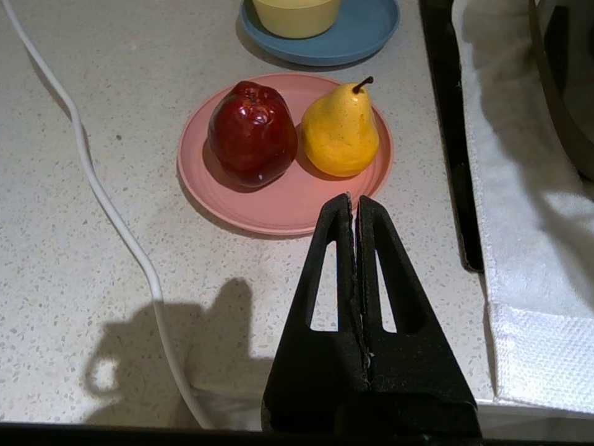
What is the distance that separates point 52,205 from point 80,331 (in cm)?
13.1

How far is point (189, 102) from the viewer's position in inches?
17.48

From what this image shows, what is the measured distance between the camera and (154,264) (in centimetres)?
34.1

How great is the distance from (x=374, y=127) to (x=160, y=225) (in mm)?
207

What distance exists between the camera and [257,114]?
12.58 inches

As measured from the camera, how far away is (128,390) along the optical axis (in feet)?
0.947

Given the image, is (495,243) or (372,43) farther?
(372,43)

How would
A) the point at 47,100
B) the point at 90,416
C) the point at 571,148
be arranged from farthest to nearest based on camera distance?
the point at 47,100, the point at 571,148, the point at 90,416

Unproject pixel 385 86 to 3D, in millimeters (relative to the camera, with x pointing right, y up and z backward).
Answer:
(100, 154, -452)

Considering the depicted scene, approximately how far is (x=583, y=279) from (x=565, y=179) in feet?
0.334

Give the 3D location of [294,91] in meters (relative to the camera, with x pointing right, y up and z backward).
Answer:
(-0.003, 0.142, -0.440)

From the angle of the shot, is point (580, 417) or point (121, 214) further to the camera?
point (121, 214)

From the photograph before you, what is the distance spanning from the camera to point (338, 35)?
491mm

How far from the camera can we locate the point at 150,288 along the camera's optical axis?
328 millimetres

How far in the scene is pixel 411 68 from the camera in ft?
1.538

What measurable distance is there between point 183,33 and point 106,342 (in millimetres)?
387

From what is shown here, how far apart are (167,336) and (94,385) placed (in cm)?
6.0

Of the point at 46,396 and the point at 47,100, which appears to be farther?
the point at 47,100

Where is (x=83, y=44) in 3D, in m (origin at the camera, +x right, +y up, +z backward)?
(-0.262, 0.219, -0.502)

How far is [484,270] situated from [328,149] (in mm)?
164

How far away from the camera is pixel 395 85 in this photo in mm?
453

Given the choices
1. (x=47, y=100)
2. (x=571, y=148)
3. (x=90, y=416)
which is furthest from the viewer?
(x=47, y=100)

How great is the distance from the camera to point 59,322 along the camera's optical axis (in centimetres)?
31.6
